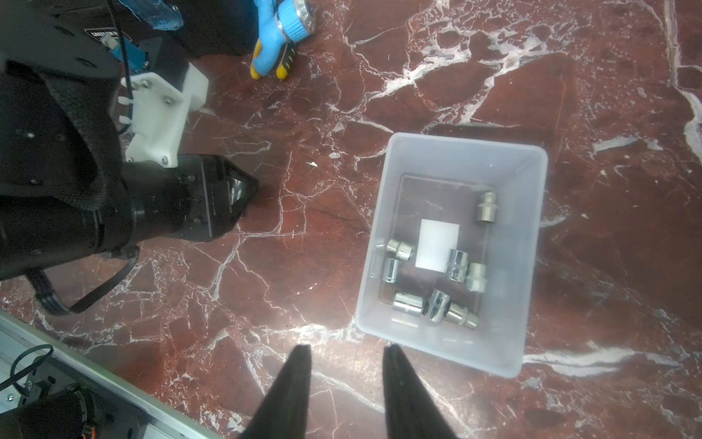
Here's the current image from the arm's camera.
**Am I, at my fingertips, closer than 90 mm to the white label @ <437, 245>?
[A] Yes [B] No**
[B]

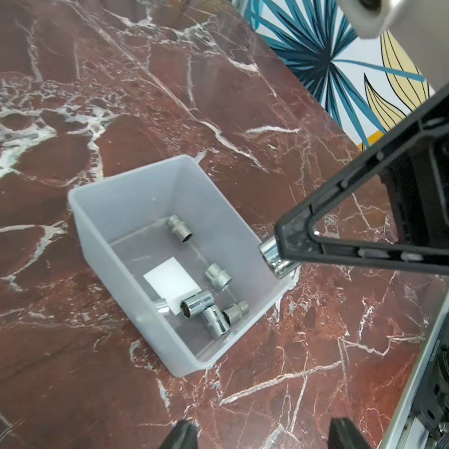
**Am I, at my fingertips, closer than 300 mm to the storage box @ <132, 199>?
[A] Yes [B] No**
[A]

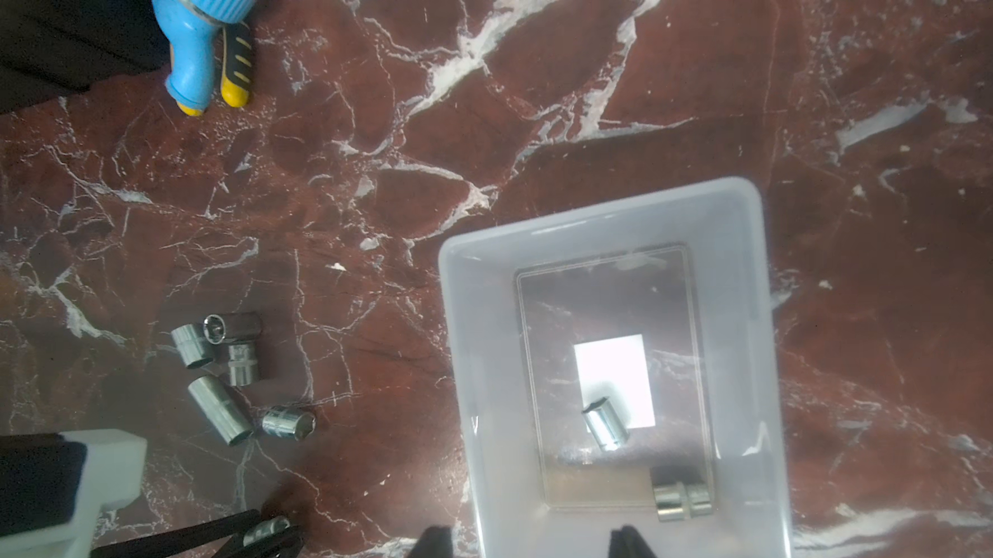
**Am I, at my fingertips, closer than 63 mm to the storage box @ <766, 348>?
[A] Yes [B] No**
[B]

